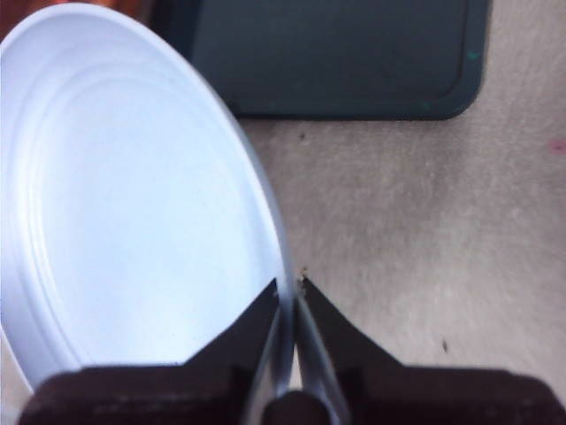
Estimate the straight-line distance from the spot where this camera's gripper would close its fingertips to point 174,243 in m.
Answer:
0.072

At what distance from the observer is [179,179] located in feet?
0.522

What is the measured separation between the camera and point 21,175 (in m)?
0.205

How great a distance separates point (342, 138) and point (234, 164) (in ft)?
0.519

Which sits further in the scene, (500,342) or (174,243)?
(500,342)

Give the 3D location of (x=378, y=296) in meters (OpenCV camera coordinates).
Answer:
(0.057, 0.055, 0.260)

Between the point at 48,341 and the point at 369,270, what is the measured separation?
0.626 ft

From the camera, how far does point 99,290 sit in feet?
0.672

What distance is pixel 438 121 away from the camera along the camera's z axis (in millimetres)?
261

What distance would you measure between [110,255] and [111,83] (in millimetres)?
83

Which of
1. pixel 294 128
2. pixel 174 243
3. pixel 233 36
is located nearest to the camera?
pixel 174 243

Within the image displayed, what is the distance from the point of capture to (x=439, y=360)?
242 millimetres

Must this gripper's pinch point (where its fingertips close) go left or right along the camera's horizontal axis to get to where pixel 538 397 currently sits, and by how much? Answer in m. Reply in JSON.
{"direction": "right", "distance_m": 0.032}

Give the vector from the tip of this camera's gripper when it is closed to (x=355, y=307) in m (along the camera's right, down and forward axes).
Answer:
(0.042, 0.034, 0.141)

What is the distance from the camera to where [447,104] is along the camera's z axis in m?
0.255

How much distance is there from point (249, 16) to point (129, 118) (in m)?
0.199

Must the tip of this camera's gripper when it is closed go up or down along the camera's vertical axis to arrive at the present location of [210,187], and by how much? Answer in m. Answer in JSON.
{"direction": "up", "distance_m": 0.039}

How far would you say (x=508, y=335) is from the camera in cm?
23.1

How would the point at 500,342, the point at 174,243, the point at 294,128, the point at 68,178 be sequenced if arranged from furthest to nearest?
the point at 294,128, the point at 500,342, the point at 68,178, the point at 174,243

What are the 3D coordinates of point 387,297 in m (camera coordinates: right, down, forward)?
(0.063, 0.055, 0.258)

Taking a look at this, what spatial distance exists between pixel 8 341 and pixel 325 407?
203mm

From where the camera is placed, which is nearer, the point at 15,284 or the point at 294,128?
the point at 15,284

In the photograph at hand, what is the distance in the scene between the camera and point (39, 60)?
0.167m

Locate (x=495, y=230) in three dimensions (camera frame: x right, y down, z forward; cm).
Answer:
(12.4, 1.2, 24.1)

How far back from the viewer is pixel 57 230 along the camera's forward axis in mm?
209

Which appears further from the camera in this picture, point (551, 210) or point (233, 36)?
point (233, 36)

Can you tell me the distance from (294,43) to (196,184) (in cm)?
19.2
